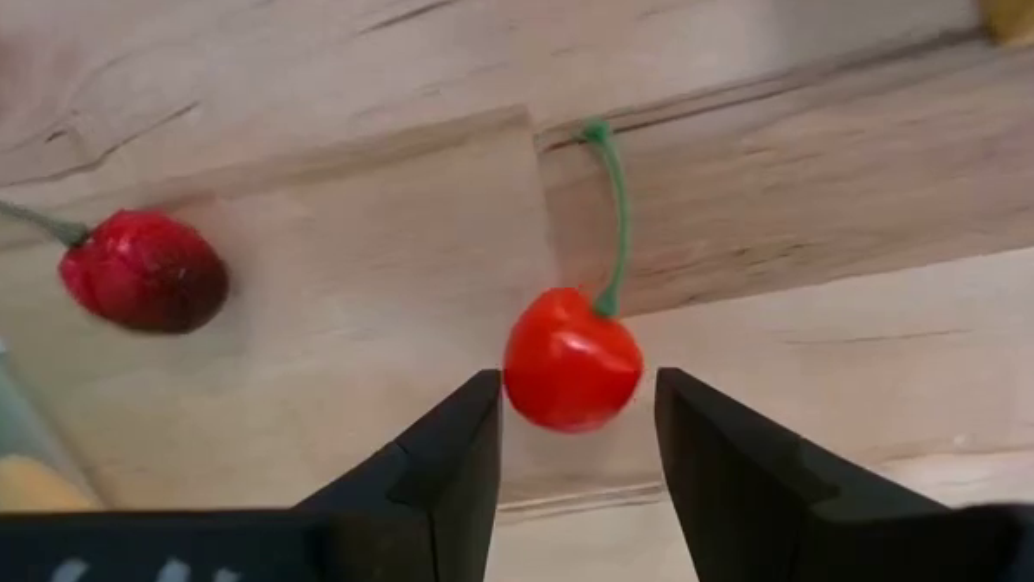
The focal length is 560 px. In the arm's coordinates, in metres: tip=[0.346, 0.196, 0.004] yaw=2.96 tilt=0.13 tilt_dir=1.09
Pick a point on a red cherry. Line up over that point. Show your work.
Red cherry: at (575, 355)
Where the gripper would land: (588, 390)
Gap right in the picture ≈ -0.003 m
Gap up in the picture ≈ 0.012 m
Picture right, in the arm's axes = (cos(yaw), sin(yaw)) = (cos(2.96), sin(2.96)) = (-0.984, 0.181)
Picture up, in the arm's axes = (-sin(yaw), cos(yaw)) = (-0.181, -0.984)
Move = gap right × picture right + gap up × picture up = -0.003 × (-0.984, 0.181) + 0.012 × (-0.181, -0.984) = (0.001, -0.012) m
New position = tip + move = (0.346, 0.196) + (0.001, -0.012) = (0.347, 0.184) m
Length of the move = √(0.001² + (-0.012)²) = 0.012 m
Lined up to begin with (within 0.02 m)? 0.012 < 0.02, so yes
